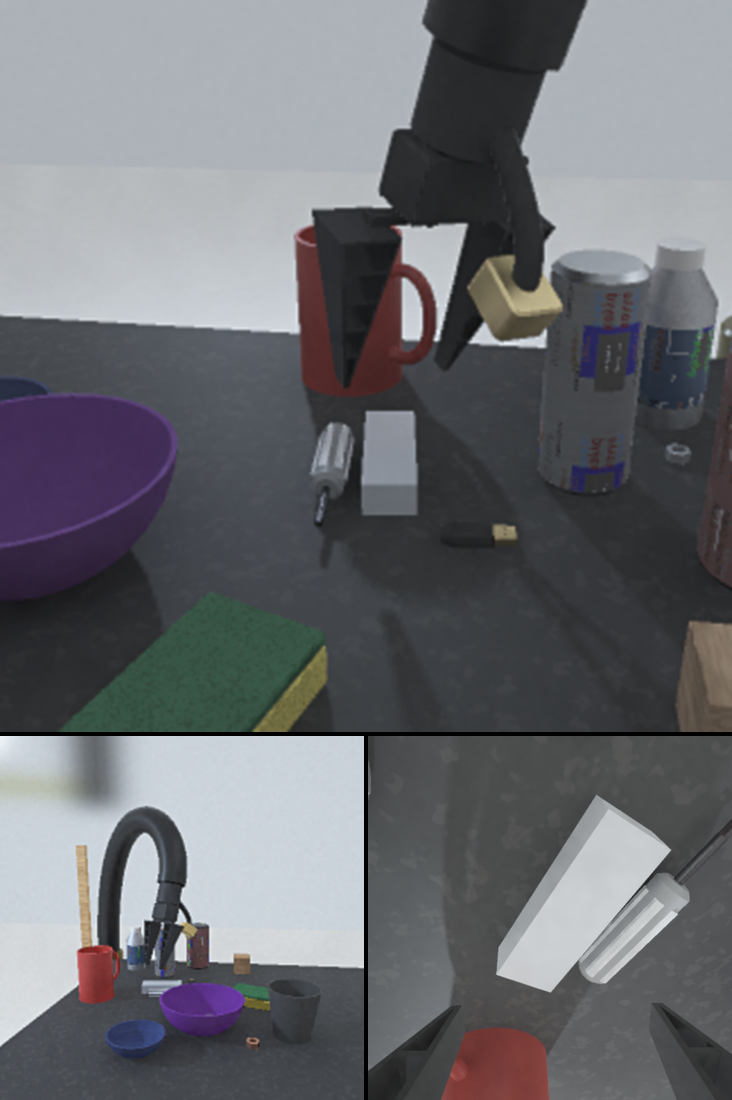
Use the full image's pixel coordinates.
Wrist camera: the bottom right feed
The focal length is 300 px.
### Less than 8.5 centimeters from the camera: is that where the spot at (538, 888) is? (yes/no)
No

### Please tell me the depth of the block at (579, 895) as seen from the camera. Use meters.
Approximately 0.122 meters

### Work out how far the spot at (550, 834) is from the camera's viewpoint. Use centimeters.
Approximately 12.6 centimeters

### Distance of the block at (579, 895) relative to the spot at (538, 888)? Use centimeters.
Approximately 2.4 centimeters

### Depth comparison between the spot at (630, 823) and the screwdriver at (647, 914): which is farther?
The screwdriver at (647, 914)

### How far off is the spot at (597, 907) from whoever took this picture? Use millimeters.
Approximately 127 millimeters

